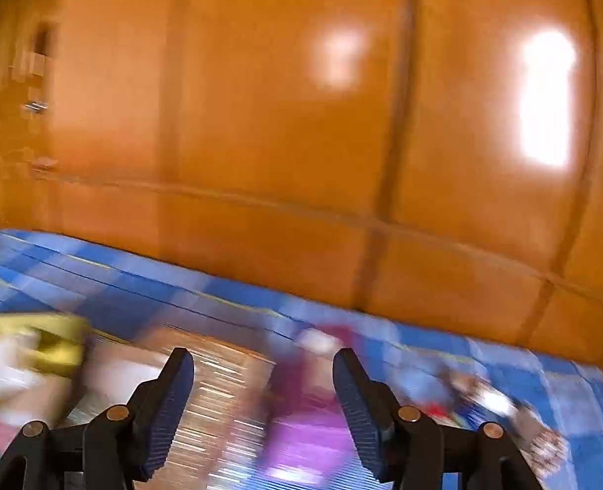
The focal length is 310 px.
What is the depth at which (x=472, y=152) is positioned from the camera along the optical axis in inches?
16.05

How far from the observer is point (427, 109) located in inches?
15.75

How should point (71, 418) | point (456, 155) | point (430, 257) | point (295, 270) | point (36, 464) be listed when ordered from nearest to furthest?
point (36, 464)
point (71, 418)
point (456, 155)
point (430, 257)
point (295, 270)

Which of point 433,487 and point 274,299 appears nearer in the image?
point 433,487

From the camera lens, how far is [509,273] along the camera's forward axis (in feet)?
1.514

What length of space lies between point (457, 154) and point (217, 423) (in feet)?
1.532

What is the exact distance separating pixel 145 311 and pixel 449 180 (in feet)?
1.708

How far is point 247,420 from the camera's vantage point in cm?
20.6

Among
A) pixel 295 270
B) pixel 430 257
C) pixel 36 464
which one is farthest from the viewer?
pixel 295 270

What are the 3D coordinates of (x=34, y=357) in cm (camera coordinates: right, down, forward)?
(-36.4, 14.9, 27.6)

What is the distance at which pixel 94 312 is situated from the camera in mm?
393

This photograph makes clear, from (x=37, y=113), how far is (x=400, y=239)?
92.1 centimetres

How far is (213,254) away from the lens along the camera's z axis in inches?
22.09

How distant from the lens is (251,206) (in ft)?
1.677

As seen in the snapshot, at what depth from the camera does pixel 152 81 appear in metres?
0.447

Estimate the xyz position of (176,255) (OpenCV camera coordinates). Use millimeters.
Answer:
(-252, 20, 578)

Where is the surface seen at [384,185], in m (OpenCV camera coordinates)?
(0.130, -0.093, 0.458)

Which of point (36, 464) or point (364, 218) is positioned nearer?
point (36, 464)

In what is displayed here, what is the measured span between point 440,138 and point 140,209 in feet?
1.848

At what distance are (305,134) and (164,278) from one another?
0.352 meters

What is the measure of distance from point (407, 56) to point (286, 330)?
45.7 cm

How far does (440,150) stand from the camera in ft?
1.374

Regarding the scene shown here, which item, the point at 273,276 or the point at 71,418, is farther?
the point at 273,276
